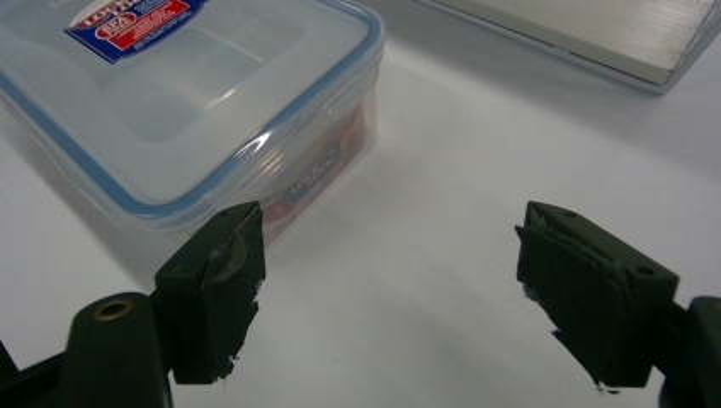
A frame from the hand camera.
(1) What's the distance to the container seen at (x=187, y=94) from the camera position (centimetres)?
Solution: 14.4 cm
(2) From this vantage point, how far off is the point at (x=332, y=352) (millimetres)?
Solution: 153 mm
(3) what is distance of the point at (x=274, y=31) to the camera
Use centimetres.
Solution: 15.8 cm
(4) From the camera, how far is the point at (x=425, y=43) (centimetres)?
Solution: 24.3 cm
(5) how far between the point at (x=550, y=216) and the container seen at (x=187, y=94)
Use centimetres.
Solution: 13.4 cm
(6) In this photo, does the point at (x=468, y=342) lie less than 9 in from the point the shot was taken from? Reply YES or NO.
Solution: YES
